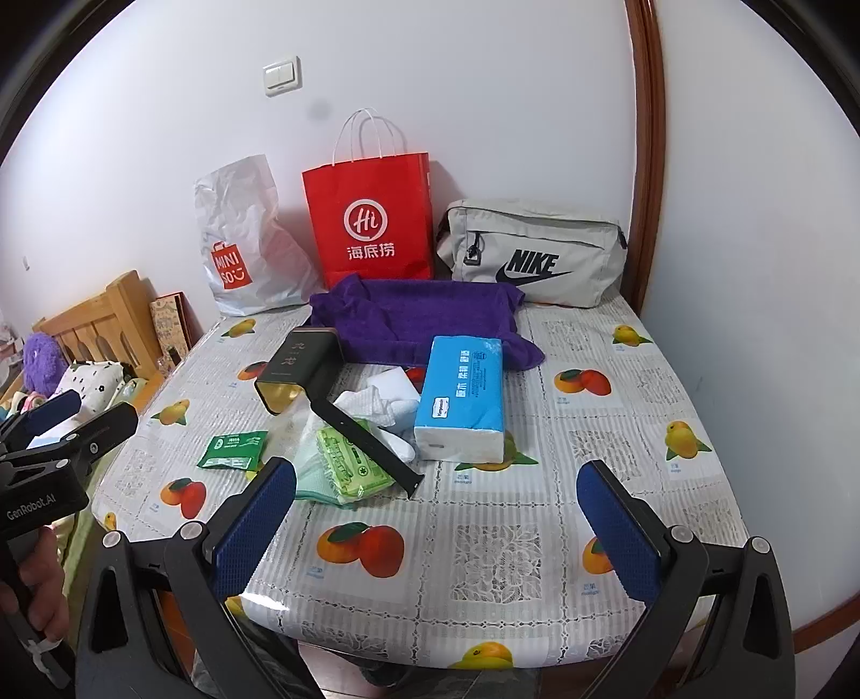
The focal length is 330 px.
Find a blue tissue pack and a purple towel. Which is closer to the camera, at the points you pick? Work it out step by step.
Blue tissue pack: pixel (461, 418), depth ≈ 31.8 cm
Purple towel: pixel (386, 321), depth ≈ 55.4 cm
Comparison: 31.8 < 55.4
Closer: blue tissue pack
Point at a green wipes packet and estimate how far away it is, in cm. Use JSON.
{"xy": [240, 450], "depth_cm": 33.1}
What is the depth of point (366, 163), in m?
0.51
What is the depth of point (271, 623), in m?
0.20
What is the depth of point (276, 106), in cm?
50.5
